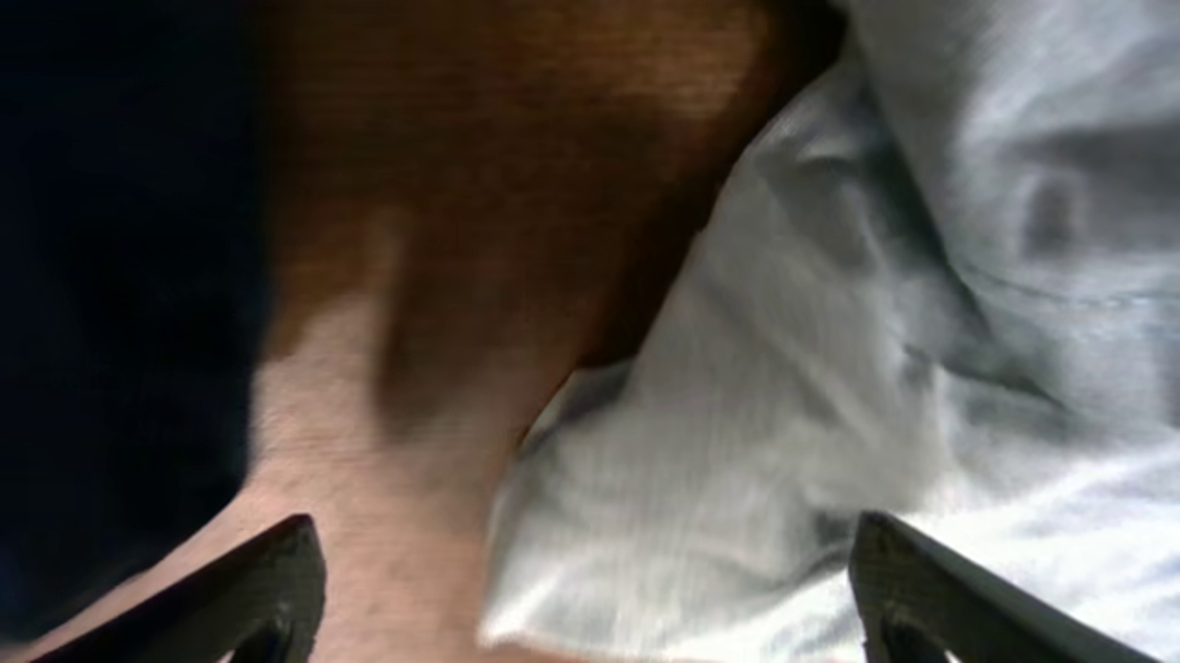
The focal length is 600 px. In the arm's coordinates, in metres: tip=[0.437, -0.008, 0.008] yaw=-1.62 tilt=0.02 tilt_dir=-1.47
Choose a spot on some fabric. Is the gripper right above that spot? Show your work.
Fabric: pixel (908, 361)
Spot straight below the gripper: (585, 541)
Gap right in the image ≈ 0.044 m
Gap up in the image ≈ 0.033 m
Image right, in the arm's axes = (cos(yaw), sin(yaw)) = (cos(-1.62), sin(-1.62)) = (-0.049, -0.999)
Image up, in the arm's axes = (-sin(yaw), cos(yaw)) = (0.999, -0.049)
Move = gap right * image right + gap up * image up = 0.044 * (-0.049, -0.999) + 0.033 * (0.999, -0.049) = (0.031, -0.046) m
New position = tip + move = (0.437, -0.008) + (0.031, -0.046) = (0.468, -0.054) m
Distance to move = sqrt(0.031^2 + (-0.046)^2) = 0.055 m
Lined up (within 0.02 m)? 0.055 >= 0.02, so no
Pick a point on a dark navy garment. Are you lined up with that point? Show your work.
Dark navy garment: pixel (120, 389)
Spot straight below the gripper: (585, 541)
Gap right in the image ≈ -0.053 m
Gap up in the image ≈ 0.036 m
Image right, in the arm's axes = (cos(yaw), sin(yaw)) = (cos(-1.62), sin(-1.62)) = (-0.049, -0.999)
Image up, in the arm's axes = (-sin(yaw), cos(yaw)) = (0.999, -0.049)
Move = gap right * image right + gap up * image up = -0.053 * (-0.049, -0.999) + 0.036 * (0.999, -0.049) = (0.039, 0.051) m
New position = tip + move = (0.437, -0.008) + (0.039, 0.051) = (0.476, 0.043) m
Distance to move = sqrt(0.039^2 + 0.051^2) = 0.064 m
Lined up (within 0.02 m)? 0.064 >= 0.02, so no
